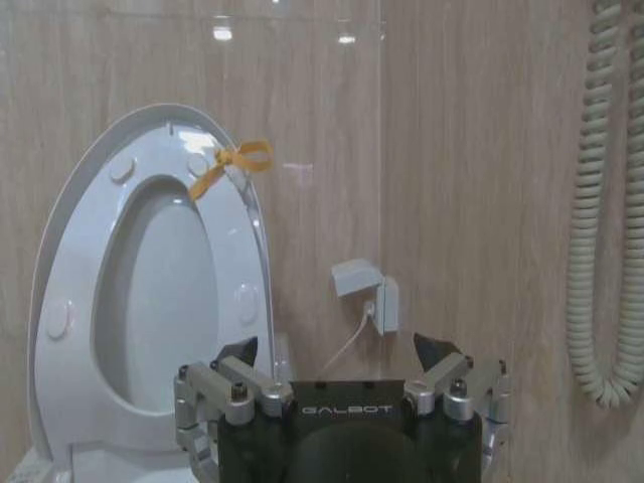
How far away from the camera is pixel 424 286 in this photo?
62.7 centimetres

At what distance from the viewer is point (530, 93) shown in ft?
1.173

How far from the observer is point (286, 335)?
0.878m

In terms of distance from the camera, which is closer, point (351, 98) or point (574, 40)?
point (574, 40)

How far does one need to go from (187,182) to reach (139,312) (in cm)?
19.9

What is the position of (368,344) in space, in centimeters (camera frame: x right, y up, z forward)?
(12.1, -20.4, 88.9)

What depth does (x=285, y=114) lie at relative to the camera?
0.863 meters

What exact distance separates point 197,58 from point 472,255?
744 millimetres

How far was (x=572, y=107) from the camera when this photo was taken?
30.7 cm

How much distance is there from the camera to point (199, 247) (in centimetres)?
60.3

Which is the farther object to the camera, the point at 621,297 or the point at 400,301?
the point at 400,301

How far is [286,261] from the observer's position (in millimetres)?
885

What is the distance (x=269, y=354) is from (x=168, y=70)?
62.9 centimetres

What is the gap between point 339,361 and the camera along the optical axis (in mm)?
892

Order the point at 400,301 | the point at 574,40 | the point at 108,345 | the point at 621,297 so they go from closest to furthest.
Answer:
1. the point at 621,297
2. the point at 574,40
3. the point at 108,345
4. the point at 400,301

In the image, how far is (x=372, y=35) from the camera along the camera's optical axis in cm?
87.2

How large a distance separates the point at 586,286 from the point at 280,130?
72.3cm

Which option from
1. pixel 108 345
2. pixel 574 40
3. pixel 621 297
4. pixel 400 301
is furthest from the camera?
pixel 400 301

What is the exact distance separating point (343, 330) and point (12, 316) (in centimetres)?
82.4

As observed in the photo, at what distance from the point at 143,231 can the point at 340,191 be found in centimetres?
48.8

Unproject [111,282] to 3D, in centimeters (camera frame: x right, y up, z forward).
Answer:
(-37.1, -4.8, 56.1)

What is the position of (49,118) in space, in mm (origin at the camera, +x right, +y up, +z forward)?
(-674, 233, 790)

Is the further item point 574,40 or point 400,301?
point 400,301
